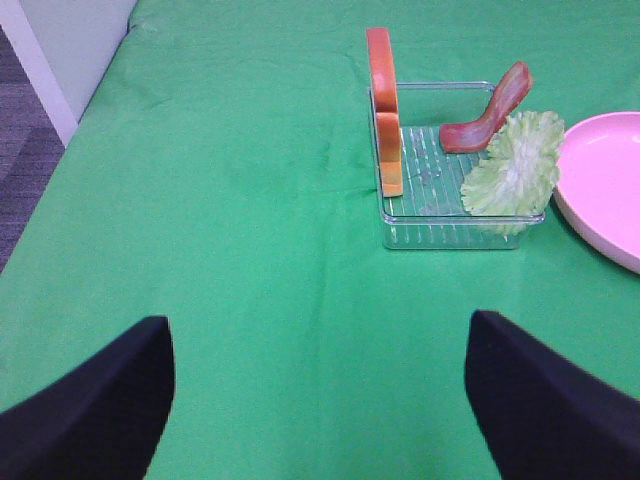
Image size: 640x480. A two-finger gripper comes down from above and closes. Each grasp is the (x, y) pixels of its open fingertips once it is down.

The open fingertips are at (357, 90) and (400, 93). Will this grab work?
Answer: Yes

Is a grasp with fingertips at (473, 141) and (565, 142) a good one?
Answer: Yes

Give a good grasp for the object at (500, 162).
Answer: [[476, 147], [566, 167]]

